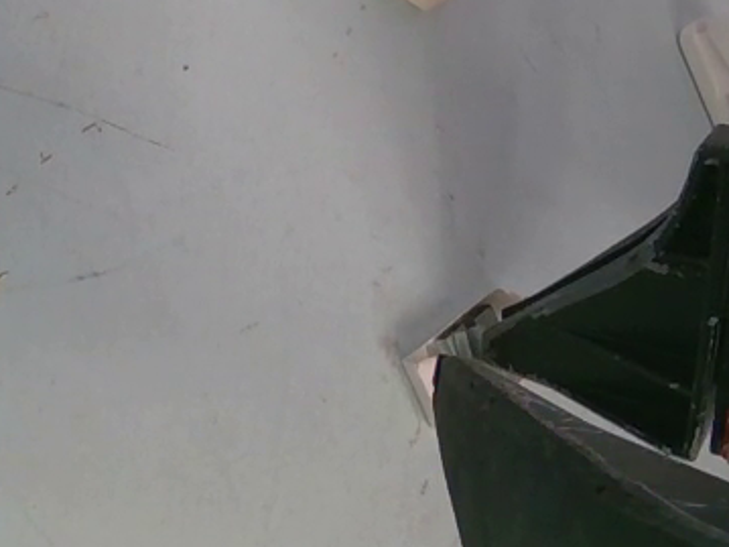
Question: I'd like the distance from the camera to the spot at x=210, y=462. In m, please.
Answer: The camera is 0.269 m from the spot at x=210, y=462.

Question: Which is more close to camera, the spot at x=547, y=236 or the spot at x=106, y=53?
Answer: The nearer one is the spot at x=106, y=53.

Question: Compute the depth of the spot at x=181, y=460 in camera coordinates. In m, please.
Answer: I'd estimate 0.263 m.

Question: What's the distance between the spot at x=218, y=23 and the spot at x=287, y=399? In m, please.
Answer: It's about 0.135 m.

